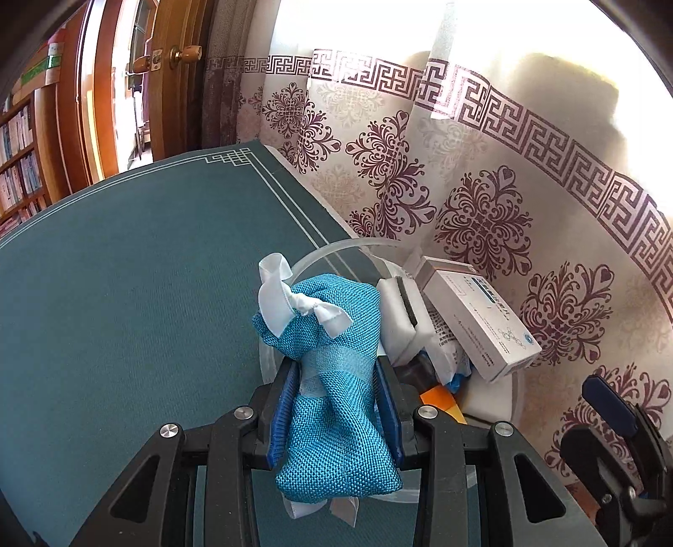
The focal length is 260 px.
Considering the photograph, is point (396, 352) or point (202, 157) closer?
point (396, 352)

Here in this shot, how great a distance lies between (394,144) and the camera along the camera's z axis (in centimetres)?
32.2

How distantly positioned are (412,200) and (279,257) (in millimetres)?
164

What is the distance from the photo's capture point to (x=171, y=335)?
0.571 ft

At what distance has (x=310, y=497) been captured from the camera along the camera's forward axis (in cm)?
6.4

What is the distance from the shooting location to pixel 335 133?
308 mm

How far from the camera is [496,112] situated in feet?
0.533

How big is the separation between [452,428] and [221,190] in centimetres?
35.3

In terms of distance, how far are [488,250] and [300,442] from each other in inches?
10.76

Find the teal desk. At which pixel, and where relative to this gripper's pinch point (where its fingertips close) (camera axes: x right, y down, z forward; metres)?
(125, 303), offset (-0.193, -0.028, 0.046)

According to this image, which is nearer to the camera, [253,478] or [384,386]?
[384,386]

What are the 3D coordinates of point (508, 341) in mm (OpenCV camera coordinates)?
(107, 28, 136)

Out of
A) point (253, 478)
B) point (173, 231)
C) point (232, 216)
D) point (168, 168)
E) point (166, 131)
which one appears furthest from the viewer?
point (166, 131)

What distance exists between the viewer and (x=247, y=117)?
60.6cm

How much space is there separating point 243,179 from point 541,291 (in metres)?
0.388

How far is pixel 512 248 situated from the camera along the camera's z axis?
22.7 cm

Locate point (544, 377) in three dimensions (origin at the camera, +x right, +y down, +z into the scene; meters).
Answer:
(0.228, 0.090, 0.210)

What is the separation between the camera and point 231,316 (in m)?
0.199
